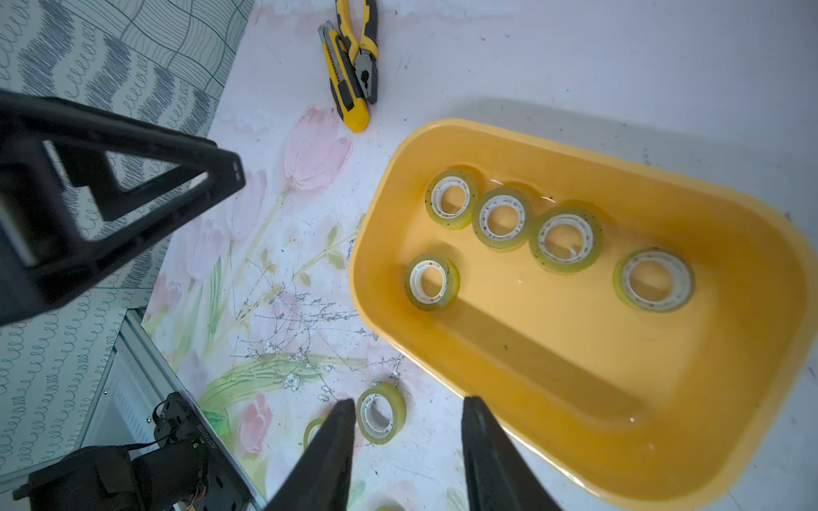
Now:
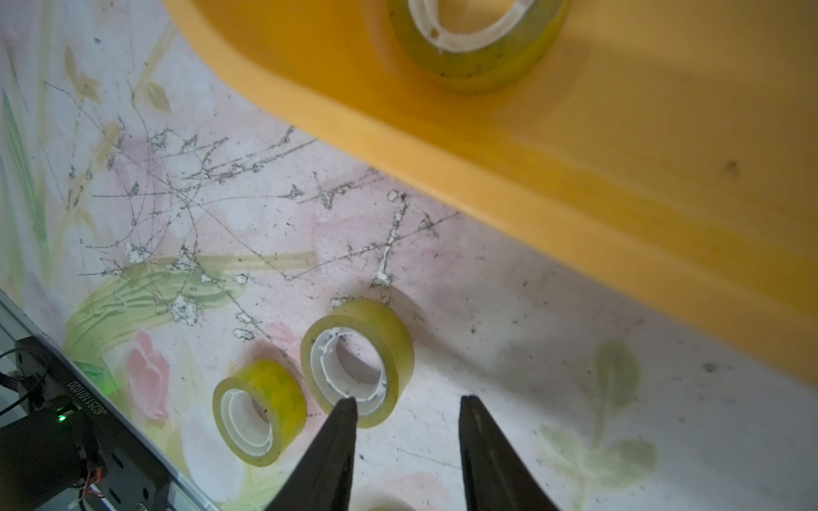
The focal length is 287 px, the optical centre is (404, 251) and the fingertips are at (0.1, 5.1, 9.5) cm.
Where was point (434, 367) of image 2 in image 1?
[414, 419]
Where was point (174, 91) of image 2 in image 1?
[314, 279]
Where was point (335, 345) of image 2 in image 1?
[371, 404]
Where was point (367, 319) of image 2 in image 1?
[387, 392]
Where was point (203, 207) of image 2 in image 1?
[316, 330]
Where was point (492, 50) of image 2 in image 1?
[435, 304]
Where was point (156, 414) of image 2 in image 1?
[253, 449]
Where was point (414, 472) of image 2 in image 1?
[402, 480]
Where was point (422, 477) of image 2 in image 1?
[405, 483]
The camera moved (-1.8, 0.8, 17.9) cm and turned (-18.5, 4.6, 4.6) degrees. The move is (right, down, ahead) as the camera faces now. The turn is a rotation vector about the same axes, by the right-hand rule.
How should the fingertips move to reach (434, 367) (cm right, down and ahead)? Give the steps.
In image 1: (414, 419)
Lens distortion: small, but non-square pixels can throw off triangulation
Estimated depth ≈ 11.9 cm
Right of the camera ≈ 1.3 cm
Down from the camera ≈ 4.5 cm
Offset = (right, down, depth) − fingertips = (1.3, 4.5, 11.9) − (0.1, 5.1, 9.5) = (1.2, -0.6, 2.4) cm
Between the fingers? no
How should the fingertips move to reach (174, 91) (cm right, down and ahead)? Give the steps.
In image 1: (314, 279)
Lens distortion: small
With the camera's turn undone = (314, 279) rotated by (18.5, -4.6, -4.6) degrees = (285, 193)
Shift in x = 285 − 174 = 111 px
Pixels from centre = 285 − 404 = -119 px
Depth = (focal length × move right − pixels from centre × move ahead) ÷ shift = (287 × (-1.8) − (-119) × 17.9) ÷ 111 = (-516.6 − (-2130.1)) ÷ 111 = 1613.5 ÷ 111 = 14.5 cm
Right of the camera ≈ -11.7 cm
Down from the camera ≈ -7.5 cm
Offset = (right, down, depth) − fingertips = (-11.7, -7.5, 14.5) − (0.1, 5.1, 9.5) = (-11.8, -12.6, 5.0) cm
Between the fingers? no
